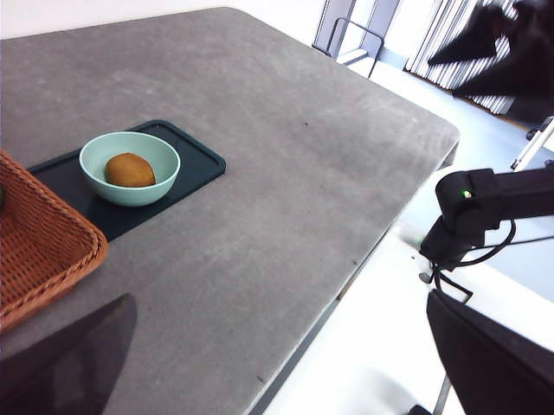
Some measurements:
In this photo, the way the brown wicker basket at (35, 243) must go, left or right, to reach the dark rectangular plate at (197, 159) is right.
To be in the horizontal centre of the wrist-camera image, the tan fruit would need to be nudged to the right.
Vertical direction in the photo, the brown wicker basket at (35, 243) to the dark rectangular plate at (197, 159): up.
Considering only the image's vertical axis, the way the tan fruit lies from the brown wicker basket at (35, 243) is up.
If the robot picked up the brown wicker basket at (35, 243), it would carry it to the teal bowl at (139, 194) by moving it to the right in the frame.
